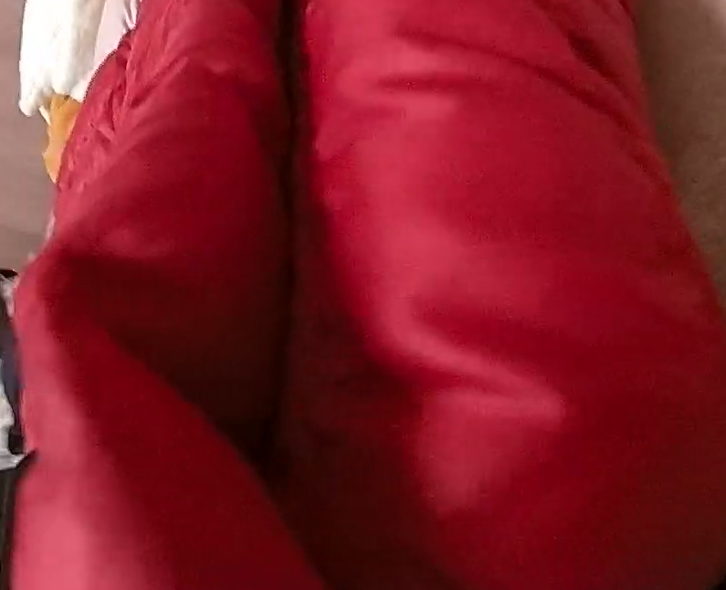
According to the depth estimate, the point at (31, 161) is 1454 millimeters from the camera.
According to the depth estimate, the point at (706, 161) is 92 millimeters from the camera.
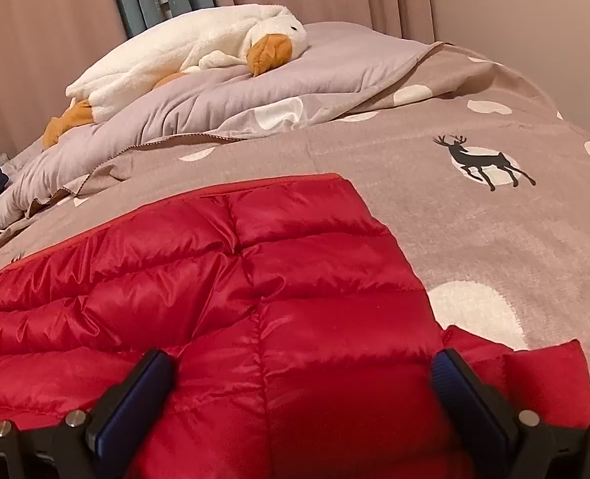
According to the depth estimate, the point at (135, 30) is 905 millimeters from the camera.
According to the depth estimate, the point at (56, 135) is 576 millimeters from the camera.
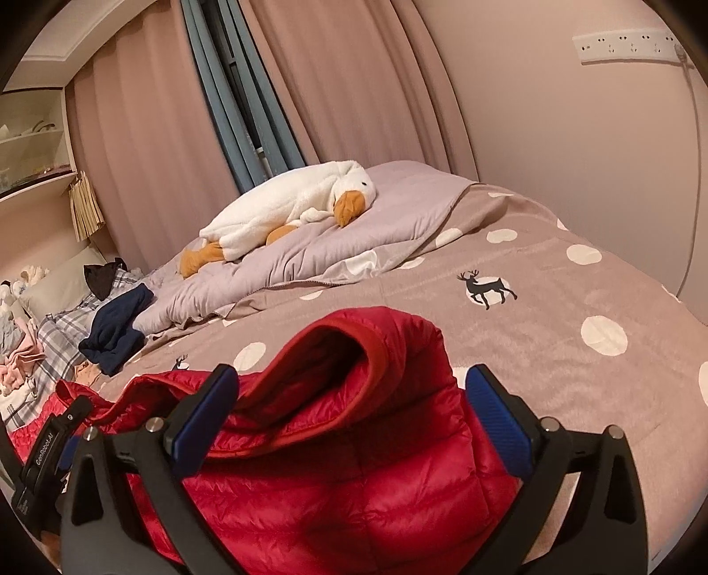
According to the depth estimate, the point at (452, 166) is 1309 millimeters from the camera.
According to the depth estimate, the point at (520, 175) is 979 millimeters from the camera.
